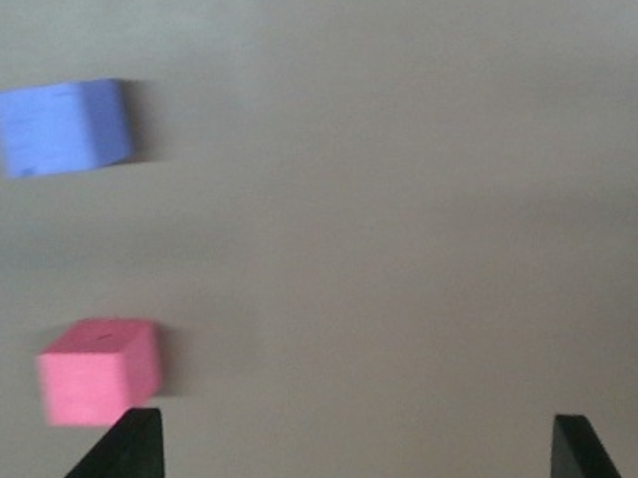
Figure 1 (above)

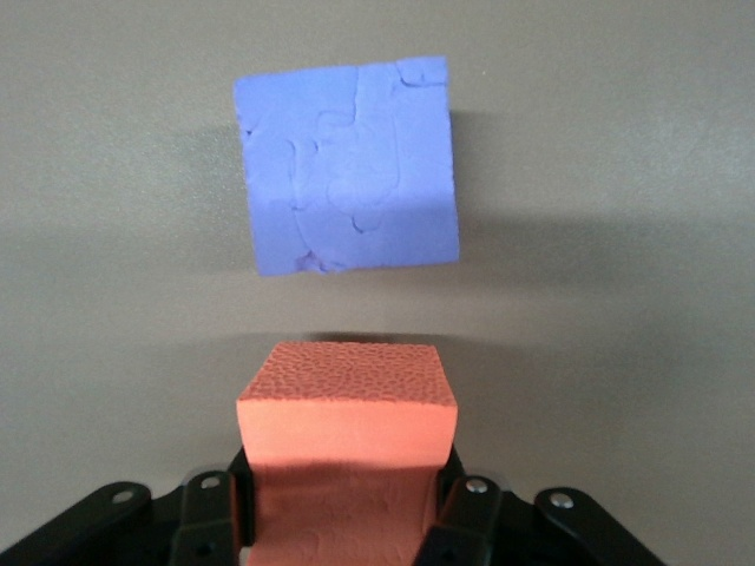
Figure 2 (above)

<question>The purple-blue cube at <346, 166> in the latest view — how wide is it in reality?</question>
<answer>Just about 0.060 meters.</answer>
